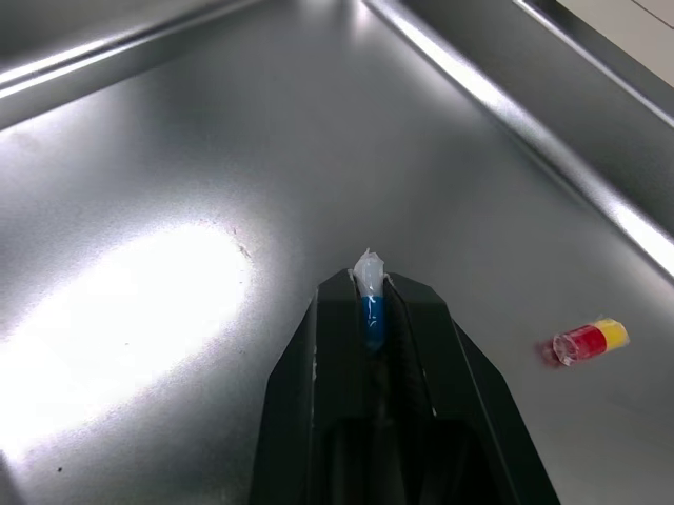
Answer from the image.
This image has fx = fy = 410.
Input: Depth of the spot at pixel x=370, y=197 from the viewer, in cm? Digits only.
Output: 11.7
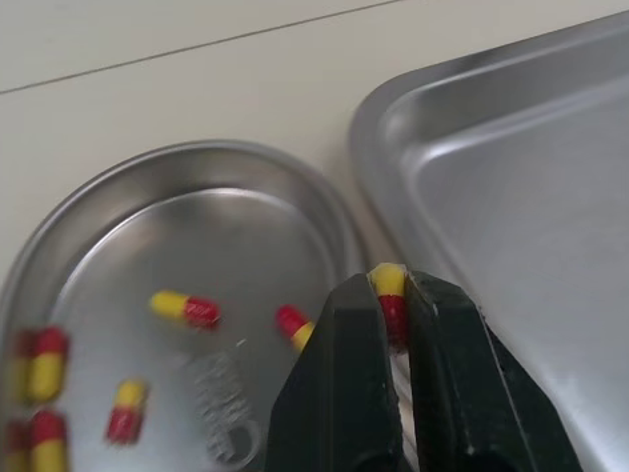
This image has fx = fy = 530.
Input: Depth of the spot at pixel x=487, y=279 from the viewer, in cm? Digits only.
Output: 18.8
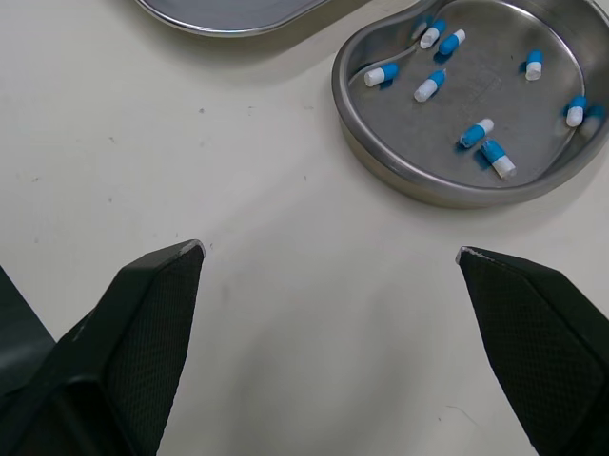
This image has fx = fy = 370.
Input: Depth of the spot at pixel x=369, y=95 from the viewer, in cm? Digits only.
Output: 18.7
